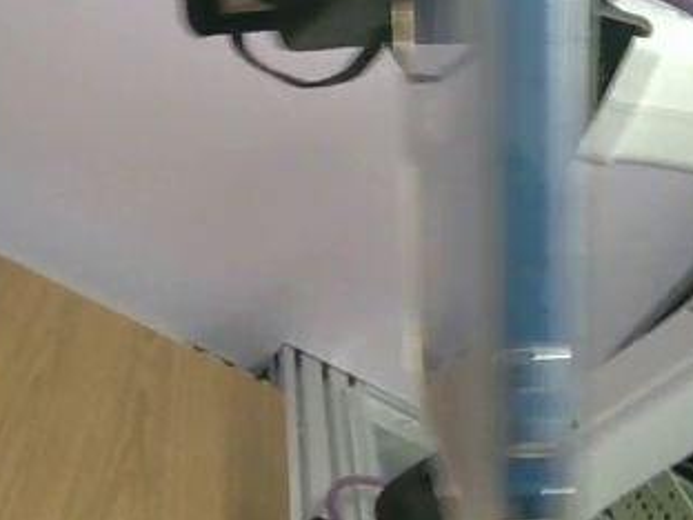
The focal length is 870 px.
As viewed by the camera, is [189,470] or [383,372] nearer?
[189,470]

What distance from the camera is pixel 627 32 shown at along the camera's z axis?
30.7cm

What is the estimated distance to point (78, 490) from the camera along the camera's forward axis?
0.517 metres

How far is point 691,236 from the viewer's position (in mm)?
780

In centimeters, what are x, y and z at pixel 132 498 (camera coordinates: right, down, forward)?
(-13.5, 15.0, 53.6)

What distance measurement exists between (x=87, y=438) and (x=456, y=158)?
1.666ft

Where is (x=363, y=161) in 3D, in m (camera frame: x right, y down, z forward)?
(0.013, -0.080, 0.715)

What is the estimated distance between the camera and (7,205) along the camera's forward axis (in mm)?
705

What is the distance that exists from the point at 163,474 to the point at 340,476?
16.8 cm

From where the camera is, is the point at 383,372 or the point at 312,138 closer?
the point at 312,138

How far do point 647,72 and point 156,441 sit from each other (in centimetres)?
41.3

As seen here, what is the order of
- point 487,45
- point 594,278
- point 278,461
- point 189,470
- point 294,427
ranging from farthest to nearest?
1. point 594,278
2. point 294,427
3. point 278,461
4. point 189,470
5. point 487,45

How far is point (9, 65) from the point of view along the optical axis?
0.648 meters

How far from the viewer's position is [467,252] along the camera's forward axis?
0.313ft

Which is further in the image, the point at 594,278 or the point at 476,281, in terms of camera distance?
the point at 594,278

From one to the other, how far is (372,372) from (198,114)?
29.6 cm

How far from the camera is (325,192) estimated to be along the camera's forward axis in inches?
28.58

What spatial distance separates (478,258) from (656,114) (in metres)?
0.264

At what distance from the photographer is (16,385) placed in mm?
552

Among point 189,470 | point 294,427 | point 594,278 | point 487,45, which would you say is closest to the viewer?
point 487,45

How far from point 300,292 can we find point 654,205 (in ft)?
1.023

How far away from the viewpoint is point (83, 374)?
602 millimetres

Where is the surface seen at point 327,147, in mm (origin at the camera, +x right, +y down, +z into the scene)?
(-16, -90, 707)
